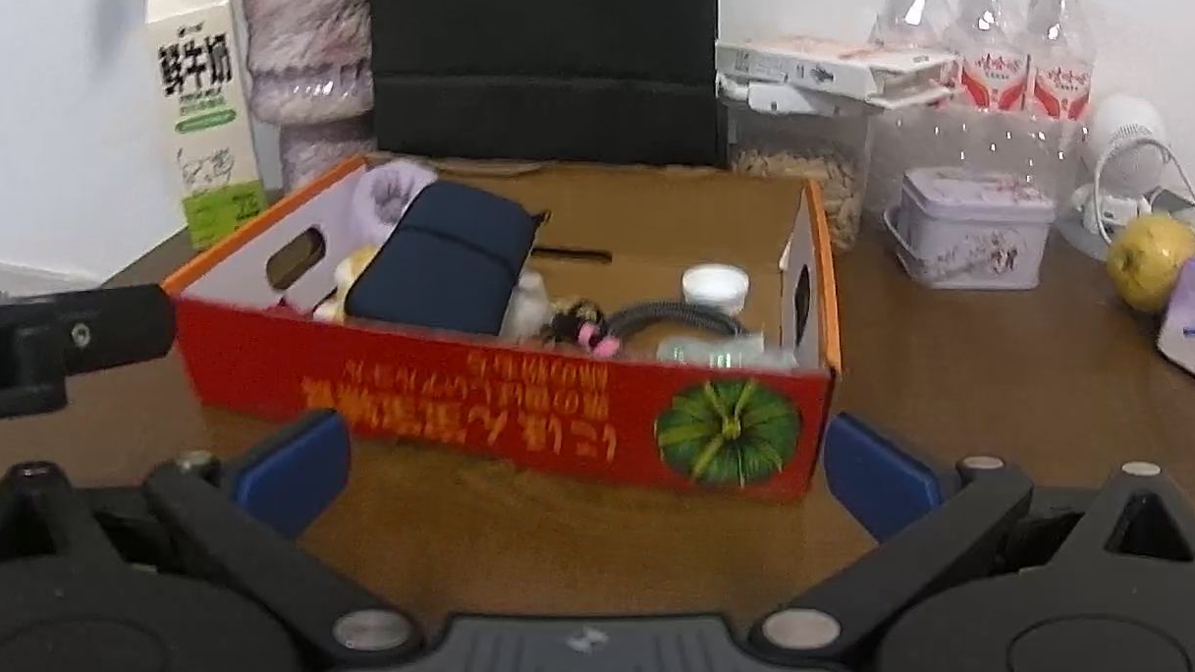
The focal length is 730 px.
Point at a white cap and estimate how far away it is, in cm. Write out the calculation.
Position in the image: (714, 287)
Opposite edges: (681, 277), (747, 294)
Span in pixels = √((747 - 681)² + (294 - 277)²) = 68 px
Actual span ≈ 4.2 cm
Depth = focal length × actual span / span in pixels = 730 × 4.2 / 68 = 45.1 cm
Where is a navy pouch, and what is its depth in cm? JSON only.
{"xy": [442, 272], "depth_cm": 35.2}
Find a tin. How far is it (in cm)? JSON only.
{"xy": [972, 228], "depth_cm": 45.0}
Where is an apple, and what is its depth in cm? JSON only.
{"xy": [1164, 262], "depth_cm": 38.1}
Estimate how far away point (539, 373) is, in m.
0.292
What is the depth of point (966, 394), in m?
0.356
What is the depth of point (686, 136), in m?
0.491
